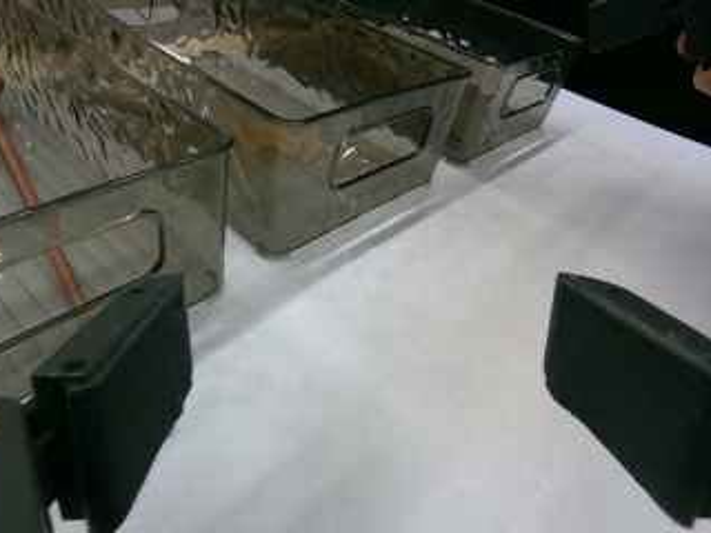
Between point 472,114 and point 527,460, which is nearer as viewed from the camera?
point 527,460

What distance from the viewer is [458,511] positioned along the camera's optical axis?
169 millimetres

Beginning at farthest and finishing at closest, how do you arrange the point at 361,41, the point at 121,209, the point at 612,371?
the point at 361,41
the point at 121,209
the point at 612,371

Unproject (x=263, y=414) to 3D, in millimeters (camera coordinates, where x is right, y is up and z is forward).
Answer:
(-35, -56, 182)

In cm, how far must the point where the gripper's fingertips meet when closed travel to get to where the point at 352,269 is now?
14.1

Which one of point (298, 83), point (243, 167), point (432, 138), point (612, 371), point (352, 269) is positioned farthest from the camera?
point (298, 83)

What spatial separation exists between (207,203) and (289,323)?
67 millimetres

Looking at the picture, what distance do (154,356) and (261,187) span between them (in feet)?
0.50

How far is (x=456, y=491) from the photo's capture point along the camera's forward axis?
175 millimetres

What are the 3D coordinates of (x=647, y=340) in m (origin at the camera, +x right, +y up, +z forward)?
(0.043, -0.011, 0.074)

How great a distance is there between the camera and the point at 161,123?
0.662 ft

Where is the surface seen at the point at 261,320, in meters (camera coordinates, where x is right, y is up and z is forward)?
(-0.043, -0.025, 0.216)

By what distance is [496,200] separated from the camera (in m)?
0.34

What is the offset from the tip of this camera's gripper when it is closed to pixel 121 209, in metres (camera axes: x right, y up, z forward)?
(-0.079, 0.026, 0.037)

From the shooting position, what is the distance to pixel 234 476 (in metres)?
0.16

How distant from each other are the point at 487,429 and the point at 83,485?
165mm

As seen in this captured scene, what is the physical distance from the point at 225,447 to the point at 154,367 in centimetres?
10.1

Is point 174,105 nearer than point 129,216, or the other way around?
point 129,216

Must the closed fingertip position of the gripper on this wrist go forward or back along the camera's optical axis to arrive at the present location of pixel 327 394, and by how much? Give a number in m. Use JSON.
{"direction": "forward", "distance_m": 0.081}

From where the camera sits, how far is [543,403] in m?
0.21

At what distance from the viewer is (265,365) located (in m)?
0.20

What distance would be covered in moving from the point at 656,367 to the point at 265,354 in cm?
15.6

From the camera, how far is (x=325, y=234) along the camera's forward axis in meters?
0.27

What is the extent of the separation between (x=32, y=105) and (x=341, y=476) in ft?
0.97

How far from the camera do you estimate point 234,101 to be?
20.8 centimetres

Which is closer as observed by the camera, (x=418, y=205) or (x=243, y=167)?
(x=243, y=167)

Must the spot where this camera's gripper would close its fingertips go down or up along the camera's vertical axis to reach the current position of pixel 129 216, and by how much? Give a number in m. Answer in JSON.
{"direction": "up", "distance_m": 0.024}
